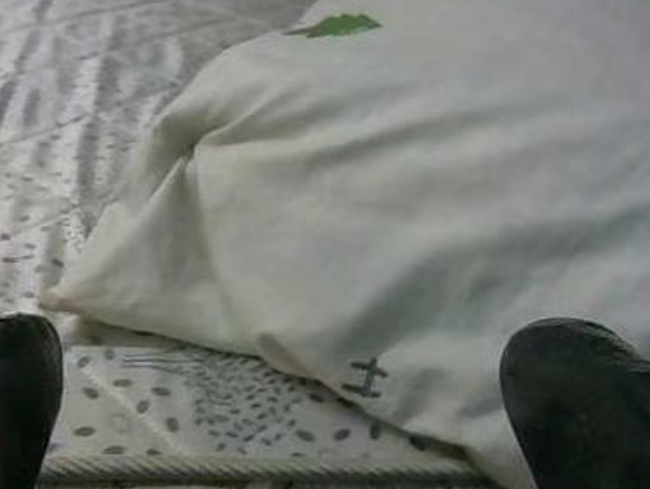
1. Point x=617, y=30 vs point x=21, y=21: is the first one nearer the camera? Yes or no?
Yes.
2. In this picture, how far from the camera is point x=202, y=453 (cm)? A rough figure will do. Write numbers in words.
Thirty centimetres.
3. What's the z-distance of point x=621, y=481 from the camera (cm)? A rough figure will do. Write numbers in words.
Seven centimetres.
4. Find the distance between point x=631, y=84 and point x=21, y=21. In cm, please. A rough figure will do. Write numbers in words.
Fifty-eight centimetres.
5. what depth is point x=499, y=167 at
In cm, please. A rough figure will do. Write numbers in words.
Thirty-one centimetres.
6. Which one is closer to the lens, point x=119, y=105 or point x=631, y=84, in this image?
Point x=631, y=84.
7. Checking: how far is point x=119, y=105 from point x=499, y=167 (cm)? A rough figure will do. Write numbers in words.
Thirty-six centimetres.
